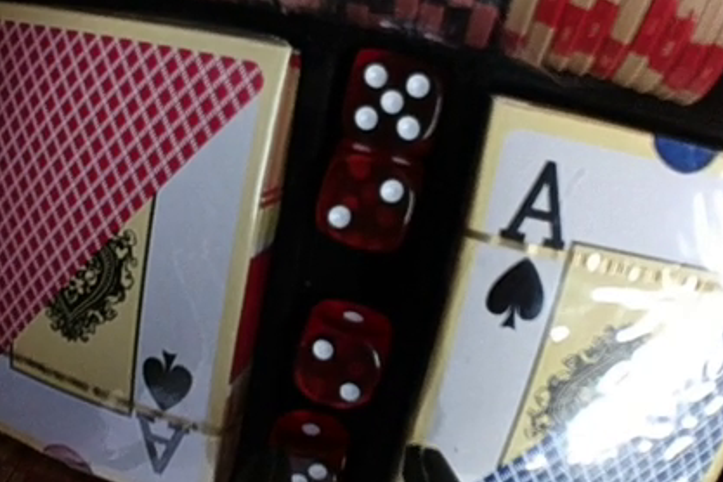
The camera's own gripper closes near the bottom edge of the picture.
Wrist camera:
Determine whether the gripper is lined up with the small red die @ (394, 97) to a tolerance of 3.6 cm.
Nope
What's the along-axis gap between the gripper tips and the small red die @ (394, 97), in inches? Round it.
Roughly 1 in
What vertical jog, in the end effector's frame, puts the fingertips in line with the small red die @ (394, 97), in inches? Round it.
2 in up
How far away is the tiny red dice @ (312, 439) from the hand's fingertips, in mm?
Roughly 15 mm
